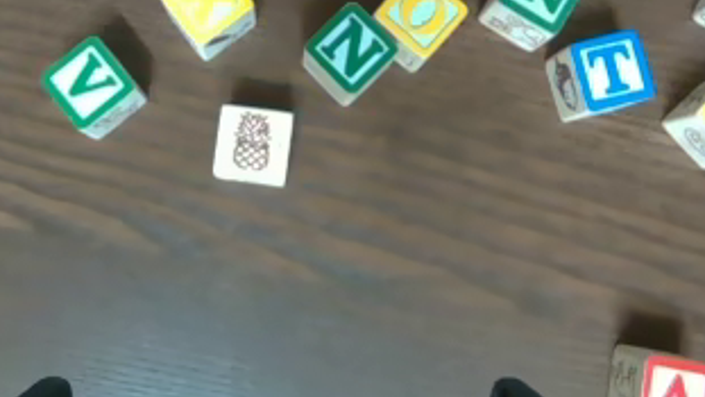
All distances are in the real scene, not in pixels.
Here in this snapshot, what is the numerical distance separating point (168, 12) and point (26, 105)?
78 mm

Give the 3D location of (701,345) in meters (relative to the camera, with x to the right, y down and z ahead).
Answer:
(0.155, 0.065, 0.351)

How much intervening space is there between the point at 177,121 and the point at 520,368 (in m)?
0.189

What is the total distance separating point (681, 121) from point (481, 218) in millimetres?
96

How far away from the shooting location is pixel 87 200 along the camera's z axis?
0.323 meters

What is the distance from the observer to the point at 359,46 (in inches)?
12.18

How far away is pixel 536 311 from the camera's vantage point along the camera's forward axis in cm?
34.4

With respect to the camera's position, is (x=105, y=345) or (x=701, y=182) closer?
(x=105, y=345)

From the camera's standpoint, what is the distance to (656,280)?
350 mm

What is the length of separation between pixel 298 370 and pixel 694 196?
197 mm

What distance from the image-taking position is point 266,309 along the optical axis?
1.084 ft

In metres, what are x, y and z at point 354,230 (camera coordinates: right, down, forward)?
(0.000, 0.014, 0.336)

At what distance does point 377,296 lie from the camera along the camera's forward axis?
33.6cm

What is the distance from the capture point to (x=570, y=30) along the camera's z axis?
35.1 cm

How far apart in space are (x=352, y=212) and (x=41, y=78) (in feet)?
0.481

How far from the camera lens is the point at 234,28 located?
12.28 inches

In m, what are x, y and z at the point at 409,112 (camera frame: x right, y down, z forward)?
(0.025, -0.040, 0.341)

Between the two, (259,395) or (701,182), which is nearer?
(259,395)

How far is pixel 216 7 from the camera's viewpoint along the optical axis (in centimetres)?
30.3

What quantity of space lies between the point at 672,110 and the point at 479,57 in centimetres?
9.0
